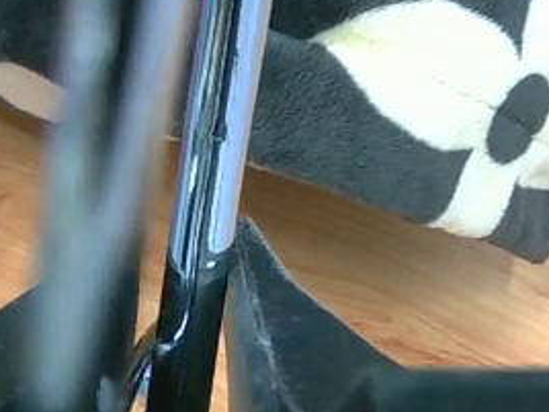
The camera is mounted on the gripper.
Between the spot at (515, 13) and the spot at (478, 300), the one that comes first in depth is the spot at (515, 13).
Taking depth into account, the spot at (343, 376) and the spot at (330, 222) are thirty centimetres apart.
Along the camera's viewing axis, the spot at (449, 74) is twenty-four centimetres out.
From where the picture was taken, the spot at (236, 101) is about ten centimetres away.
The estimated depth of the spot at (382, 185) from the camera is twenty-four centimetres.
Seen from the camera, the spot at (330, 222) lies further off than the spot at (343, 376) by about thirty centimetres.
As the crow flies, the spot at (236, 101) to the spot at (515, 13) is seventeen centimetres.
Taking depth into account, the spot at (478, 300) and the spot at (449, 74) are fifteen centimetres apart.
